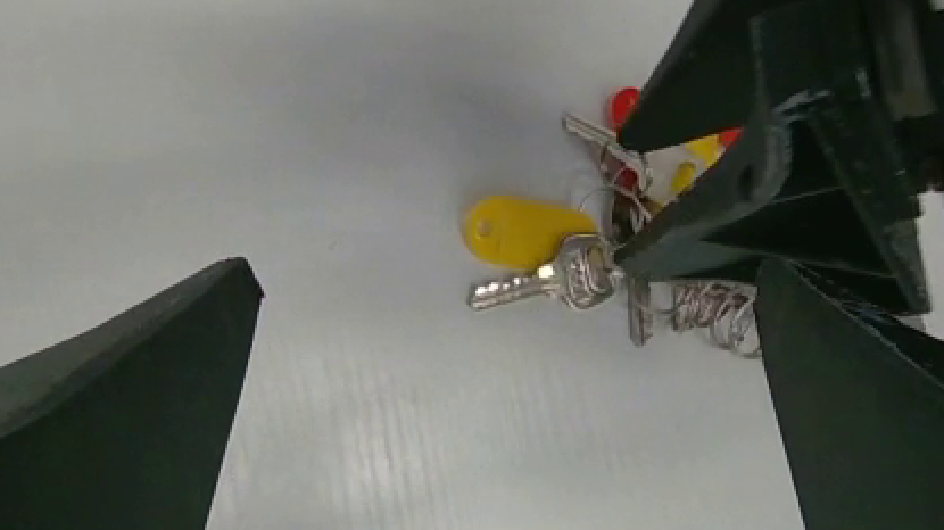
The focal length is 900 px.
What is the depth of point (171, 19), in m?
0.267
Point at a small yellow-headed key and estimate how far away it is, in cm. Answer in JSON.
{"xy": [515, 233], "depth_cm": 29.0}
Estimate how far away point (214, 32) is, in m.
0.271
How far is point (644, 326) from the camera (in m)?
0.302
